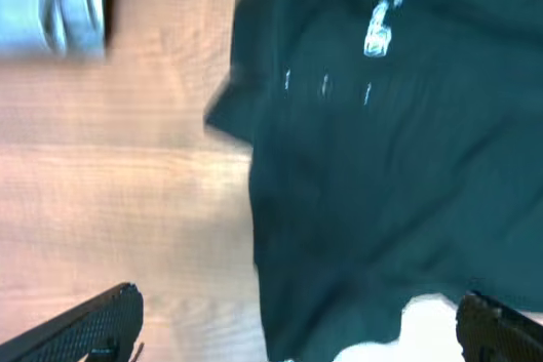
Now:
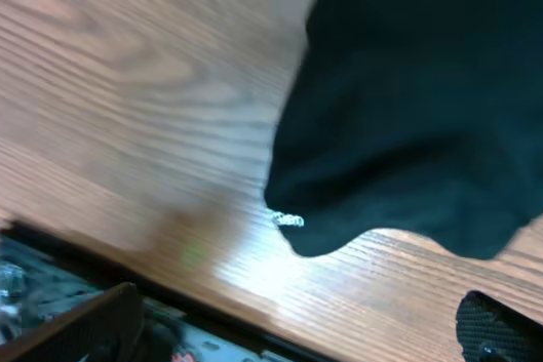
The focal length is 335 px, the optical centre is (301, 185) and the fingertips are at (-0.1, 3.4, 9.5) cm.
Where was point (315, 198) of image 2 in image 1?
[295, 345]
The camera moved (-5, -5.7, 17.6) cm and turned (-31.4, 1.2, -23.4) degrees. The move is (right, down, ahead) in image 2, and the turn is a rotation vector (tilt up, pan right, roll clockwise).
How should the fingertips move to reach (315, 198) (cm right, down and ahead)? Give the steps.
In image 1: (295, 345)
Lens distortion: small
Without the rotation = (295, 345) rotated by (31.4, -1.2, 23.4) degrees = (267, 140)
Shift in y = 140 − 198 = -58 px
Pixels from centre = 140 − 185 = -45 px
Depth = (focal length × move down − pixels from centre × move ahead) / shift = (335 × (-5.7) − (-45) × 17.6) / (-58) = (-1909.5 − (-792)) / (-58) = -1117.5 / (-58) = 19.3 cm
Right of the camera = (x − centre x) × depth / focal length = (315 − 301) × 19.3 / 335 = 0.8 cm
Down from the camera = (y − centre y) × depth / focal length = (198 − 185) × 19.3 / 335 = 0.7 cm
From the fingertips = (right, down, depth) − fingertips = (0.8, 0.7, 19.3) − (-0.1, 3.4, 9.5) = (0.9, -2.7, 9.8) cm
Between the fingers? no
